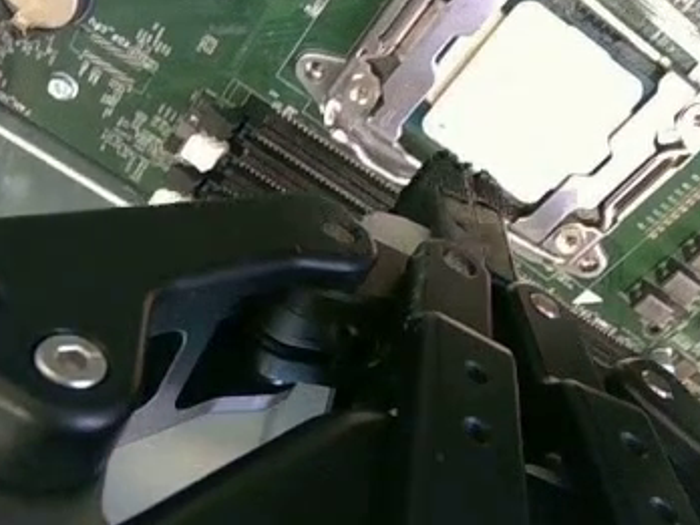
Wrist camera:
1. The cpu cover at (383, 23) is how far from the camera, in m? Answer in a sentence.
Along the camera's viewing axis, the cpu cover at (383, 23) is 0.190 m out.
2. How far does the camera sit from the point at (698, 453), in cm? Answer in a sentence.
In this image, the depth of the point at (698, 453) is roughly 10.3 cm.
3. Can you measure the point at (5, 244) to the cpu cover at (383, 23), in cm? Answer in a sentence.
The segment joining the point at (5, 244) and the cpu cover at (383, 23) has a length of 12.9 cm.
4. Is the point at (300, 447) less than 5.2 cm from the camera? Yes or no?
no
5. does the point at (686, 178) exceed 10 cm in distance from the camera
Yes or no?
yes
